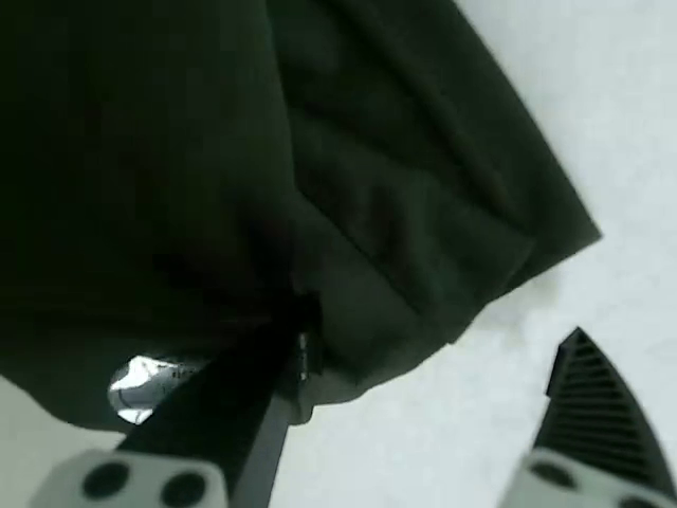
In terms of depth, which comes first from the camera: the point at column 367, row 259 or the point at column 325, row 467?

the point at column 367, row 259

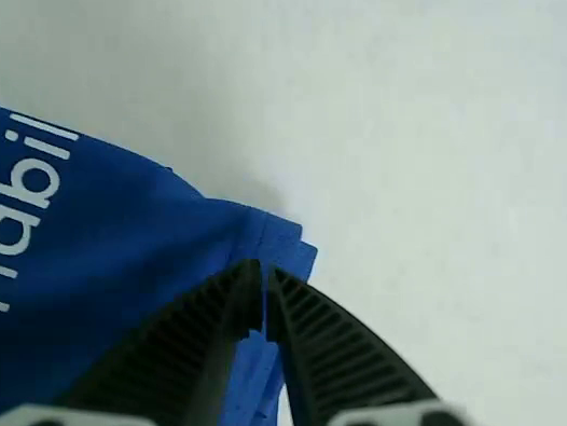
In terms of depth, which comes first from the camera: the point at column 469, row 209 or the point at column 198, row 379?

the point at column 198, row 379

